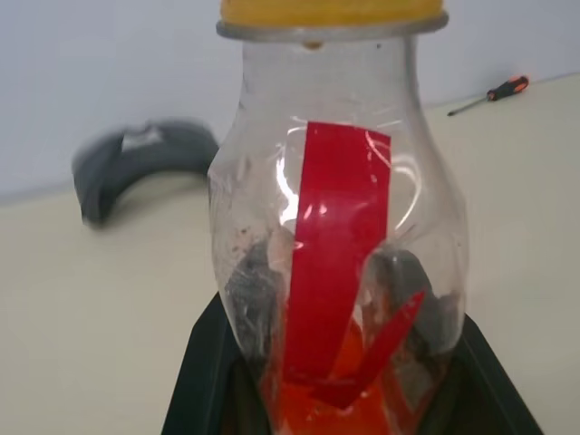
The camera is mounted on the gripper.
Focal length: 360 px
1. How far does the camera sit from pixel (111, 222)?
From the lens, pixel (111, 222) is about 0.406 m away.
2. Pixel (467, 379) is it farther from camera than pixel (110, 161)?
No.
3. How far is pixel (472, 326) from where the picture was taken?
The distance between the lens and pixel (472, 326) is 0.072 m.
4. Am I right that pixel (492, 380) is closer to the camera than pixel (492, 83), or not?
Yes.
